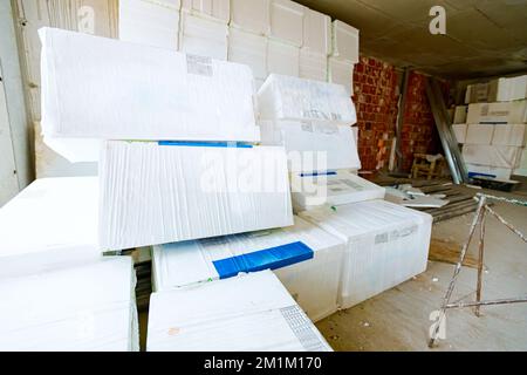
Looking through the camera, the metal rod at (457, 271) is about 1.53 m away.
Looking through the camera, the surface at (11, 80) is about 2.16 m away.
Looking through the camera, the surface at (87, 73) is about 1.42 m away.
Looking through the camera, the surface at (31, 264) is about 1.22 m away.
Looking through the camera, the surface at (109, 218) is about 1.28 m away.
